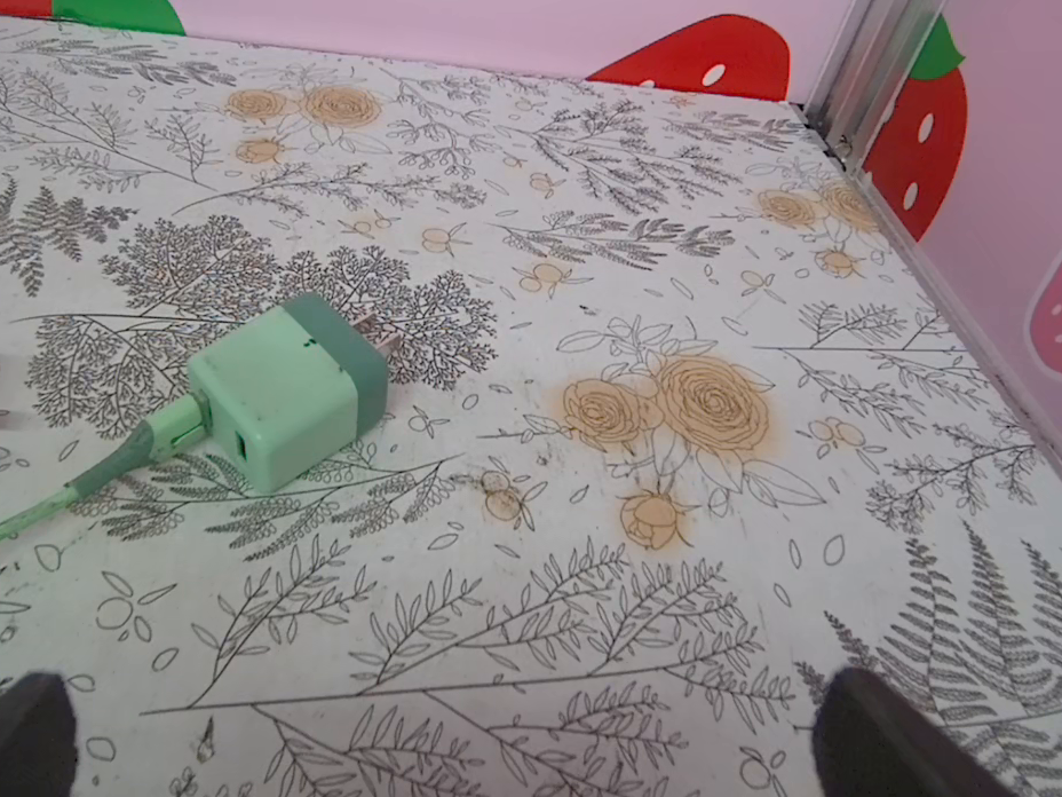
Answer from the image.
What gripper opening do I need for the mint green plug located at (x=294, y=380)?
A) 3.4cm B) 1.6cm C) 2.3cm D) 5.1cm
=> D
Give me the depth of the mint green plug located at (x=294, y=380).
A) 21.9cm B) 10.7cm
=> A
